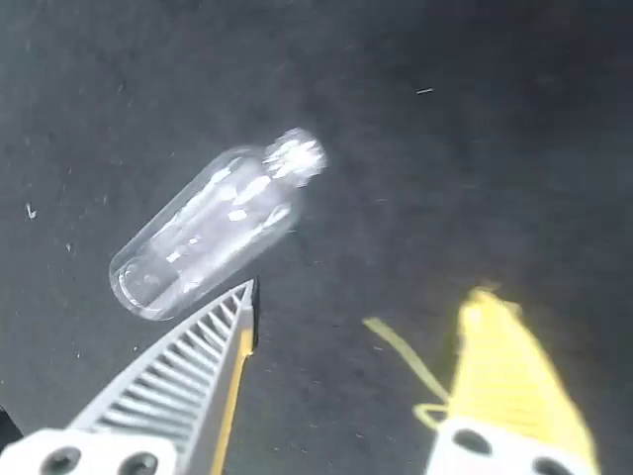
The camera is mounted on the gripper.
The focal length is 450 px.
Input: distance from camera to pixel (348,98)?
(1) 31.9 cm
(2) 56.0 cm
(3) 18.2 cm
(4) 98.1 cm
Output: (3)
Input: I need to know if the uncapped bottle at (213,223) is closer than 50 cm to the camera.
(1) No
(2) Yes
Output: (2)
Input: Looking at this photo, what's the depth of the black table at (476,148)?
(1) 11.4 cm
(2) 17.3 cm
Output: (2)
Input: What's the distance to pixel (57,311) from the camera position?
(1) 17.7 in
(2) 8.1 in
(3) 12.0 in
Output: (3)
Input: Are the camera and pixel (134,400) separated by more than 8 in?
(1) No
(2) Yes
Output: (1)
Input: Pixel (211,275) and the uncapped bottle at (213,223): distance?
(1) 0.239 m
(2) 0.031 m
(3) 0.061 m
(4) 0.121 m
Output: (2)
